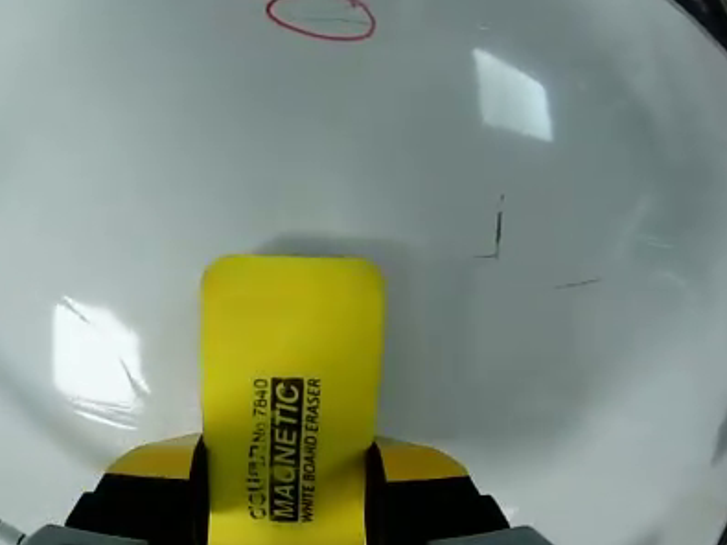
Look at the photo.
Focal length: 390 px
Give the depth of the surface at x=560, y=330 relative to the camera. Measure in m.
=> Maybe 0.146 m.
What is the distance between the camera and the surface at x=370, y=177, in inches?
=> Approximately 5.1 in.
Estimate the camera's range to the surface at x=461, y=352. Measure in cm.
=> Approximately 13.6 cm.
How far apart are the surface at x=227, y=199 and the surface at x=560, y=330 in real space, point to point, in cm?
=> Close to 13.9 cm.
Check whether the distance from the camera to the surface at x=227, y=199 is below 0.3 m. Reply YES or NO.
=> YES
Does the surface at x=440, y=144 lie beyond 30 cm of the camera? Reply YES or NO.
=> NO
